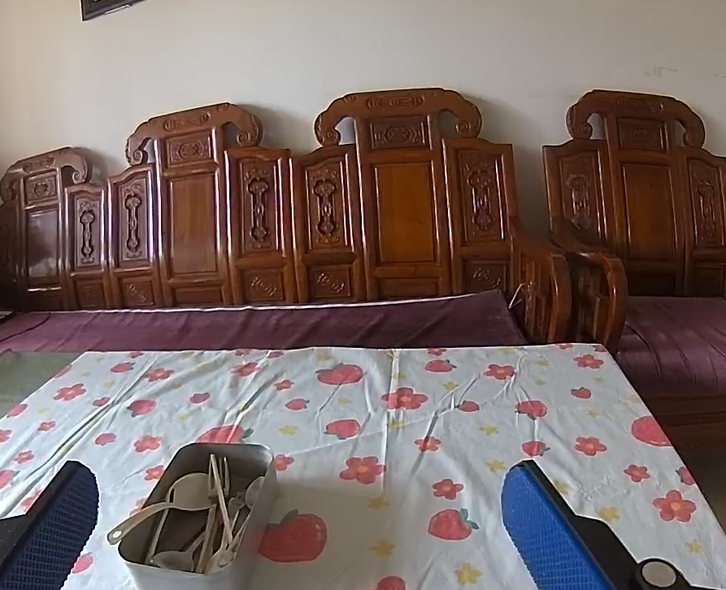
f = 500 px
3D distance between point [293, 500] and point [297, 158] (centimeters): 124
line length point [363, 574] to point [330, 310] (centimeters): 107
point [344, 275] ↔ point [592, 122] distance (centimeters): 96
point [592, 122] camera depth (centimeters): 143
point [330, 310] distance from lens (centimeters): 147
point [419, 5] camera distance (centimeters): 143
